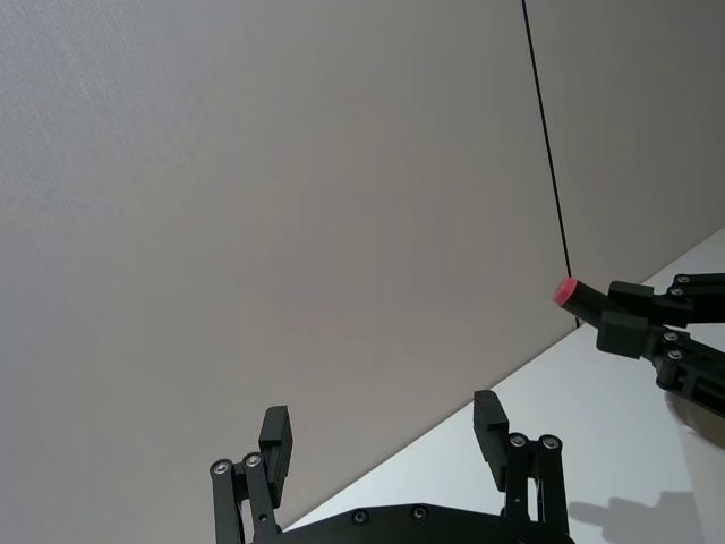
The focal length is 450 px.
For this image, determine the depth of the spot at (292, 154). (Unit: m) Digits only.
0.321
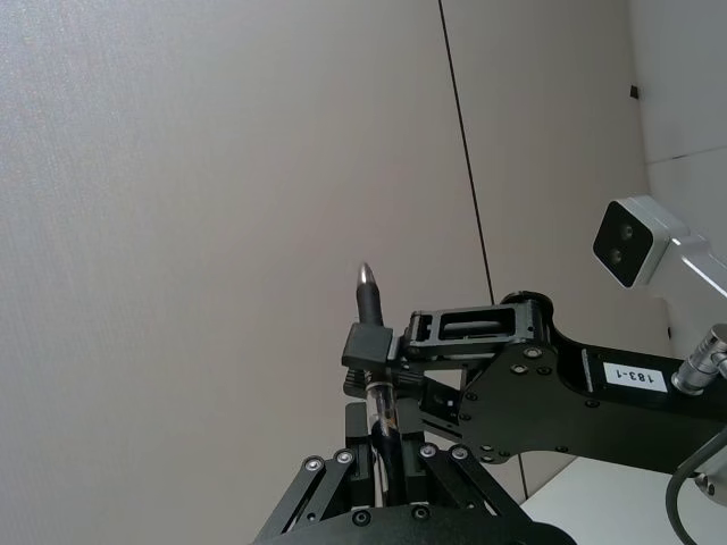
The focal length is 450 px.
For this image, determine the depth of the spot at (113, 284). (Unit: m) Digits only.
0.283
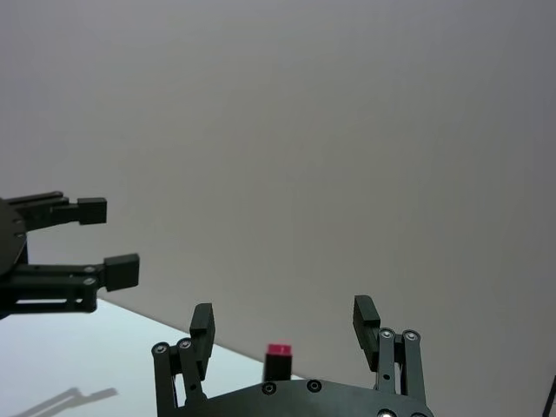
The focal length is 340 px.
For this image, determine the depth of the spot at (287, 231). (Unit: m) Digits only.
0.367
